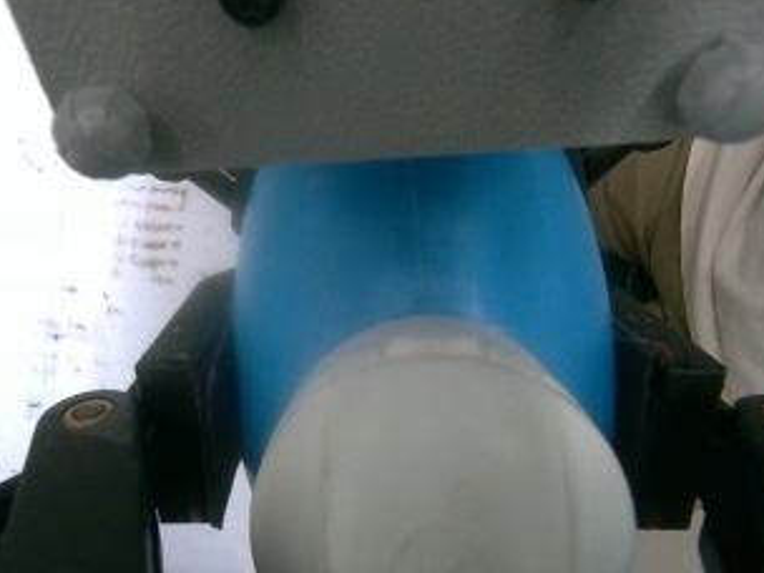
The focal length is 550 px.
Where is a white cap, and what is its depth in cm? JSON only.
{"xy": [441, 468], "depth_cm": 5.3}
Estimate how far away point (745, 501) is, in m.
0.062
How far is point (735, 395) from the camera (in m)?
0.393
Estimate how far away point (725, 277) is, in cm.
39.3
